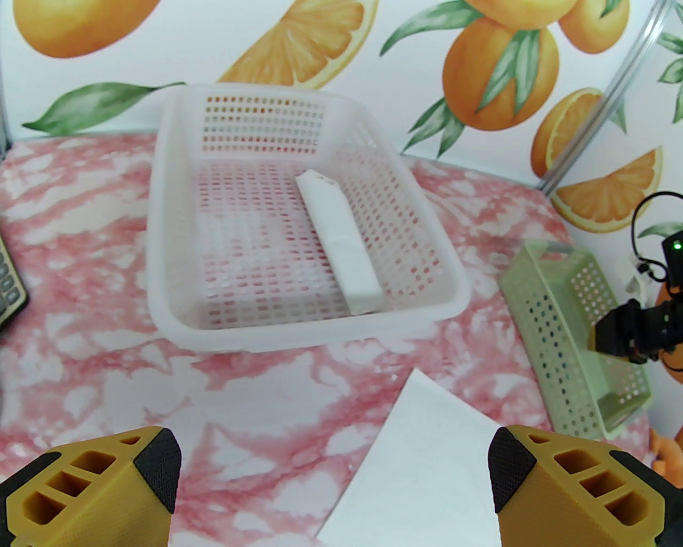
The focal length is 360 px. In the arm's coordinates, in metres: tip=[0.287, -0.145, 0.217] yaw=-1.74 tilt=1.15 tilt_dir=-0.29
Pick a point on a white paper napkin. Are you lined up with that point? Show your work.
White paper napkin: pixel (420, 487)
Going straight down, the gripper lands at: (247, 485)
Offset right in the picture: about 0.159 m
Offset up in the picture: about -0.004 m
Picture right, in the arm's axes = (cos(yaw), sin(yaw)) = (cos(-1.74), sin(-1.74)) = (-0.168, -0.986)
Picture up, in the arm's axes = (-sin(yaw), cos(yaw)) = (0.986, -0.168)
Move = offset right * picture right + offset up * picture up = 0.159 * (-0.168, -0.986) + (-0.004) * (0.986, -0.168) = (-0.031, -0.156) m
Target = tip + move = (0.287, -0.145) + (-0.031, -0.156) = (0.256, -0.301) m
Distance to move = sqrt((-0.031)^2 + (-0.156)^2) = 0.159 m
Lined up (within 0.02 m)? 0.159 >= 0.02, so no
